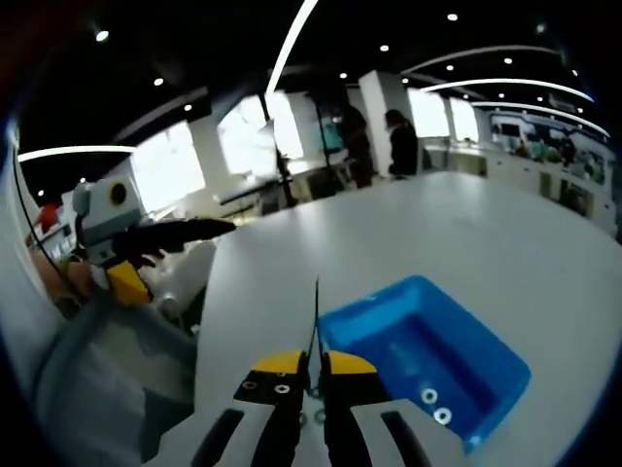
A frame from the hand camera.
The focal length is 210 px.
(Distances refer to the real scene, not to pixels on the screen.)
distance from point 337,113 to point 225,161: 2.6 m
farthest of point 425,264 and point 356,91: point 356,91
measured depth of point 225,161: 3.4 m
point 268,239-to-point 337,121 depth gap: 1.1 m
point 337,113 distance from lens: 1.5 m
